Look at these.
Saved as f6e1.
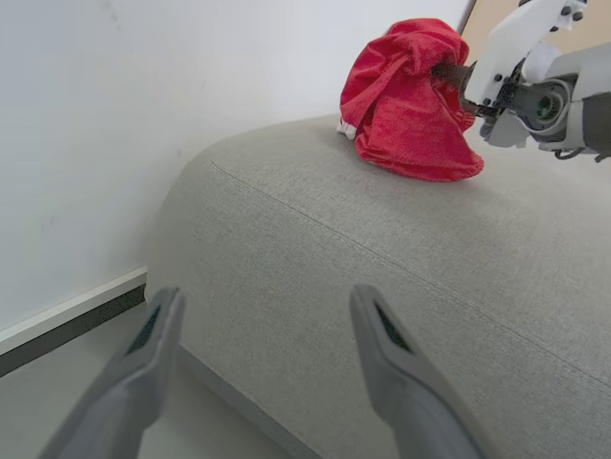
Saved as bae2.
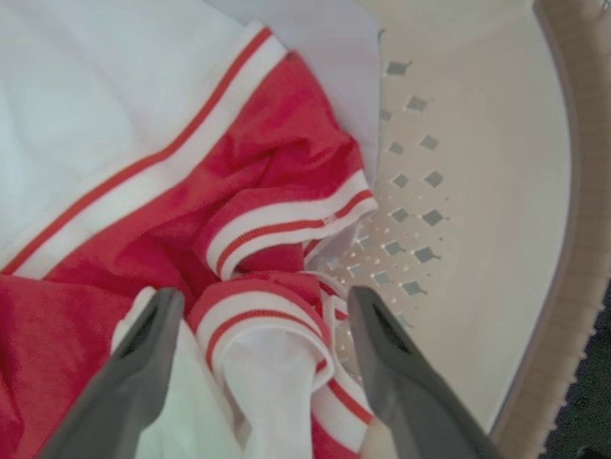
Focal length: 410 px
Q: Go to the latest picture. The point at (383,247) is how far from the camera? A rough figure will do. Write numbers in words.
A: sixteen centimetres
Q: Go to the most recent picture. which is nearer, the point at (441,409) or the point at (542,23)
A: the point at (441,409)
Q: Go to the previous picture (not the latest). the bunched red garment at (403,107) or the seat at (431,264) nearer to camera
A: the seat
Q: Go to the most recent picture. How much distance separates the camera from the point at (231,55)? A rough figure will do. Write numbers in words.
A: fourteen centimetres
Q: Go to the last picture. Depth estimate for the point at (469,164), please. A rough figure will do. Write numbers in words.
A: thirteen centimetres
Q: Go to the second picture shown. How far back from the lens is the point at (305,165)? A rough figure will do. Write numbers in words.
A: fourteen centimetres
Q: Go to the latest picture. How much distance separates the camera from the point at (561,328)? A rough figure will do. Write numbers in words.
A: ten centimetres
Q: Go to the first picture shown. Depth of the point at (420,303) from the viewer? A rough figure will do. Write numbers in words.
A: thirty-five centimetres
